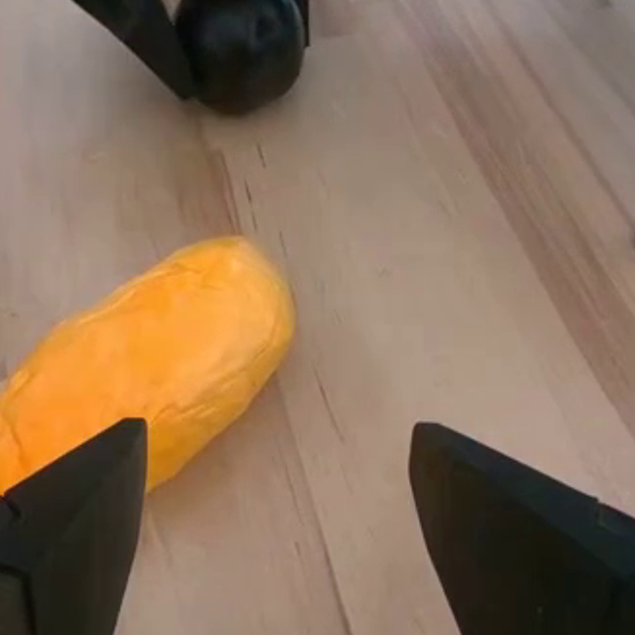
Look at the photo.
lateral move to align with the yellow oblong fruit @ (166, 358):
29 millimetres left
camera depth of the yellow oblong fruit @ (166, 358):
171 millimetres
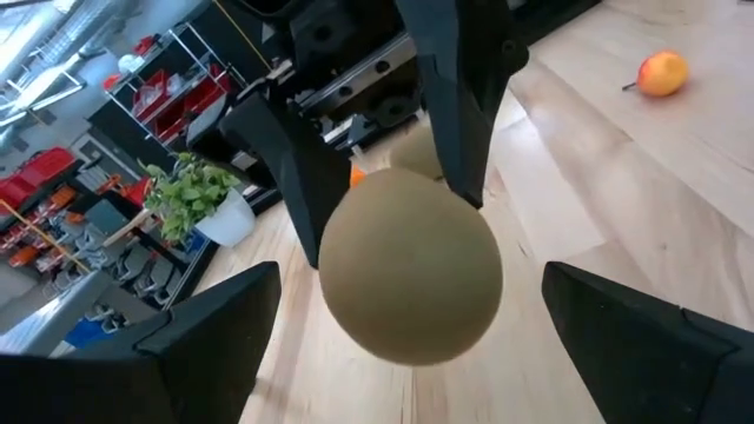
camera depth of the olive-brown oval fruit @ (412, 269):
88 millimetres
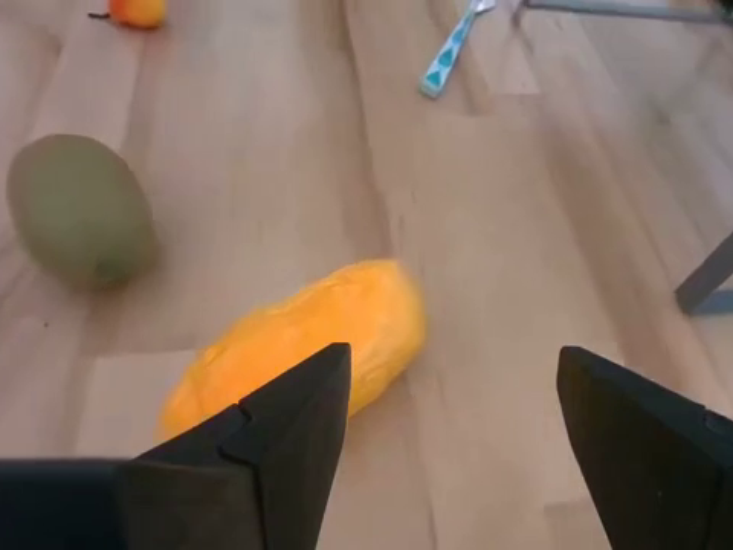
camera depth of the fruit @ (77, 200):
195 millimetres
